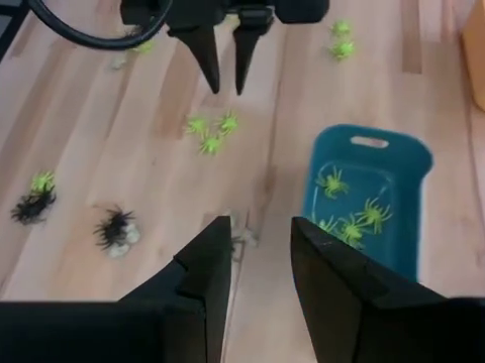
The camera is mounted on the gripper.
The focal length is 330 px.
Gripper's trailing side when heading for the dark spider at (111, 228), camera view: left or right?
1) left 2) right
2)
If the dark spider at (111, 228) and the black spider at (34, 202) were accidentally swapped, on which side of the dark spider at (111, 228) would the black spider at (34, 202) then be, right or left?
1) left 2) right
2)
Which sideways error, right or left from the camera's view, does the gripper have when the black spider at (34, 202) is the reference?
1) left 2) right
2)
